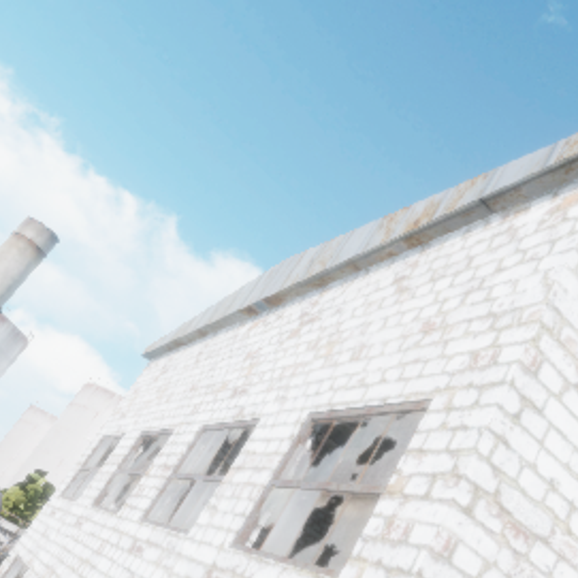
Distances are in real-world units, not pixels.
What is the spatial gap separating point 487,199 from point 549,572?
4931 mm

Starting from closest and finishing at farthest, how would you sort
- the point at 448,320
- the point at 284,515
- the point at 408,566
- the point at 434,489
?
the point at 408,566 < the point at 434,489 < the point at 448,320 < the point at 284,515

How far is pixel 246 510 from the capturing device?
8.95 metres

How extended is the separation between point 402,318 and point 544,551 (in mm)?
3961

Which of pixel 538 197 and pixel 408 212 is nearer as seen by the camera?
pixel 538 197

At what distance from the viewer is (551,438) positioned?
621 centimetres

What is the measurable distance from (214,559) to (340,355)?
3389 millimetres

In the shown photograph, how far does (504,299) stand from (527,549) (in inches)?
107

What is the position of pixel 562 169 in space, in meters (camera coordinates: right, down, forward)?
(3.20, -1.37, 7.90)

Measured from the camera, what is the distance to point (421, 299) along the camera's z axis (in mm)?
9097

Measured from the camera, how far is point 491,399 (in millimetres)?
6136

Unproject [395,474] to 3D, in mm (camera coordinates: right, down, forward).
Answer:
(1081, 1865, 6584)

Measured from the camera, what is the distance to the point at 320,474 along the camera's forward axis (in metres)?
23.5

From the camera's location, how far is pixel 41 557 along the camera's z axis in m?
16.8

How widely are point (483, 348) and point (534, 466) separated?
4.57 ft

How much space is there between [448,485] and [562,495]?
1.33 m

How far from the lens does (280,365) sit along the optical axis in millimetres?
12050

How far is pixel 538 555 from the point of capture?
231 inches

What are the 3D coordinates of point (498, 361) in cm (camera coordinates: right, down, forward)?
(208, 71, 651)

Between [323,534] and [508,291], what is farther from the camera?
[323,534]

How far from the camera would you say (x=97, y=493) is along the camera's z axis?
658 inches

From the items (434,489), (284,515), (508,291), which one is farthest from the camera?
(284,515)

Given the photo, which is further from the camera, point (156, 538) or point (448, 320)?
point (156, 538)
